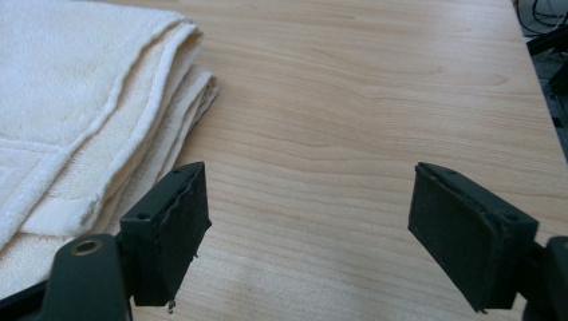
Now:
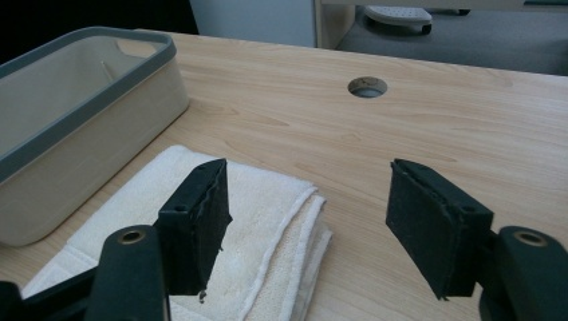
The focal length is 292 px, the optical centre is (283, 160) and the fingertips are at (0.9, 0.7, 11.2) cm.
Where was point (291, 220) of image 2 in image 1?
[151, 42]
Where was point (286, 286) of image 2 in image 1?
[143, 108]
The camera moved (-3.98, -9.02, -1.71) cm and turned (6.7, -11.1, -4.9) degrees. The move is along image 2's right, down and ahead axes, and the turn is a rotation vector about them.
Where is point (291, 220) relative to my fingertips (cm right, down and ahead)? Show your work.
In image 1: (151, 42)
Lens distortion: small
Corrected for the turn = (151, 42) rotated by (-6.7, 11.1, 4.9) degrees = (226, 78)
Parallax in y = 78 - 220 = -142 px
Pixels from centre = 78 - 160 = -82 px
Depth = (focal length * move down - pixels from centre * move ahead) / parallax = (292 * (-9.02) - (-82) * (-1.71)) / (-142) = (-2633.84 - 140.22) / (-142) = -2774.06 / (-142) = 19.5 cm
Right of the camera = (x - centre x) * depth / focal length = (291 - 283) * 19.5 / 292 = 0.5 cm
Down from the camera = (y - centre y) * depth / focal length = (220 - 160) * 19.5 / 292 = 4.0 cm
From the fingertips = (right, down, depth) - fingertips = (0.5, 4.0, 19.5) - (0.9, 0.7, 11.2) = (-0.4, 3.3, 8.3) cm
Between the fingers? no
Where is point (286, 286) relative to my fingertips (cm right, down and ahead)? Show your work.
In image 1: (143, 108)
Lens distortion: small
Corrected for the turn = (143, 108) rotated by (-6.7, 11.1, 4.9) degrees = (212, 137)
Parallax in y = 137 - 286 = -149 px
Pixels from centre = 137 - 160 = -23 px
Depth = (focal length * move down - pixels from centre * move ahead) / parallax = (292 * (-9.02) - (-23) * (-1.71)) / (-149) = (-2633.84 - 39.33) / (-149) = -2673.17 / (-149) = 17.9 cm
Right of the camera = (x - centre x) * depth / focal length = (286 - 283) * 17.9 / 292 = 0.2 cm
Down from the camera = (y - centre y) * depth / focal length = (286 - 160) * 17.9 / 292 = 7.7 cm
From the fingertips = (right, down, depth) - fingertips = (0.2, 7.7, 17.9) - (0.9, 0.7, 11.2) = (-0.7, 7.0, 6.7) cm
Between the fingers? no
